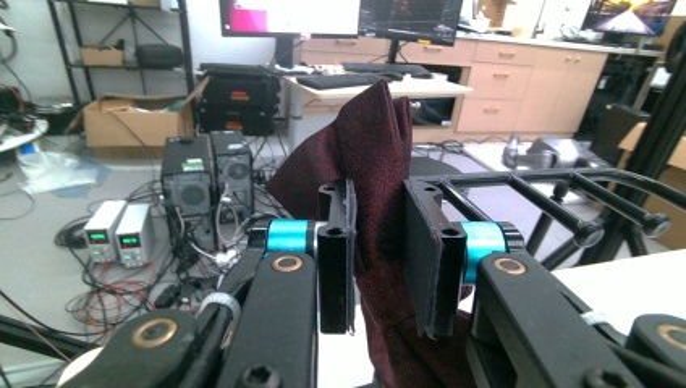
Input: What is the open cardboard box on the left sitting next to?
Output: The cardboard box is on the floor next to some dark computer towers.
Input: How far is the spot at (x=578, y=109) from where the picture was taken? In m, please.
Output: 3.16
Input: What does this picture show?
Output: A black robotic gripper with turquoise parts has a dark maroon piece of fabric between its jaws in a cluttered workspace.
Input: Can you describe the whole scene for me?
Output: In the foreground, a black two-jaw gripper is around a piece of dark reddish fabric. Behind it is a busy lab or office, with tangled cables, electronic boxes with lit displays and a cardboard box on the floor. Farther back there are monitors, a desk with a keyboard, and light wooden cabinets and drawers.
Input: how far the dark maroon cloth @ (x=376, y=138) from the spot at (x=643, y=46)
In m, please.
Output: 4.47
